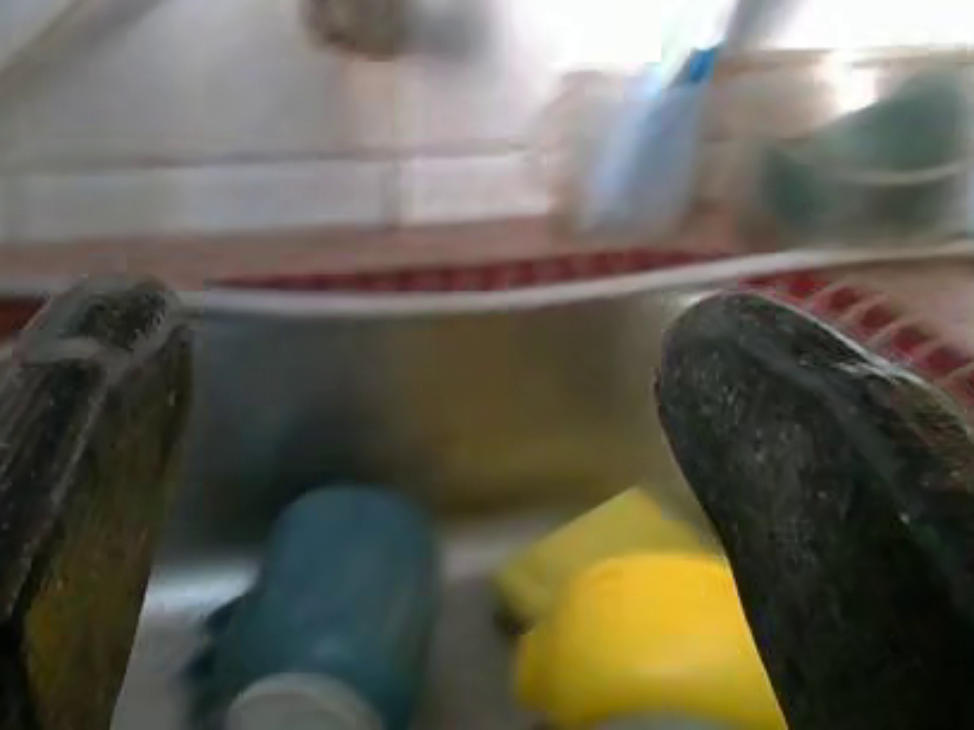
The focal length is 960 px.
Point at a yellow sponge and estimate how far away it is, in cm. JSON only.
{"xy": [629, 526], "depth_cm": 44.8}
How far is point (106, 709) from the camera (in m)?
0.076
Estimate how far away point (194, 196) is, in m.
0.475
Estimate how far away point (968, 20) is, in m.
0.448
